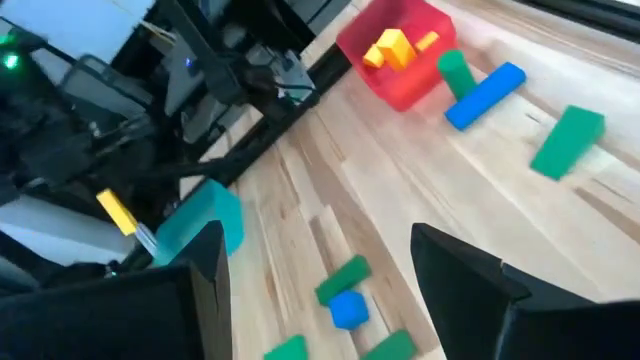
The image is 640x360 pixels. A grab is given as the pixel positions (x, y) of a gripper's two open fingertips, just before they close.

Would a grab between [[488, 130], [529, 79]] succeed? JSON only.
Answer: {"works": false, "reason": "slips"}

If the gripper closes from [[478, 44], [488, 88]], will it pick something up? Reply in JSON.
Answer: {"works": false, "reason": "slips"}

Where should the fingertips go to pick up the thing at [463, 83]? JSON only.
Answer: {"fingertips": [[444, 101], [483, 53]]}

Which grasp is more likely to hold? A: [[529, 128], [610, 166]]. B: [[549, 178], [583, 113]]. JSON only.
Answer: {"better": "A", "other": "slips"}

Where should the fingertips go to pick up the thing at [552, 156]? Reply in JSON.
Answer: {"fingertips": [[539, 135], [595, 158]]}

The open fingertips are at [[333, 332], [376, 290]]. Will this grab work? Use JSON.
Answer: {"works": true}

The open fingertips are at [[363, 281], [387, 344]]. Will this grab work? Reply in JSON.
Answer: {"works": false, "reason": "slips"}

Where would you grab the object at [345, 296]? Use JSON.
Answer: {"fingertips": [[344, 285], [364, 342]]}

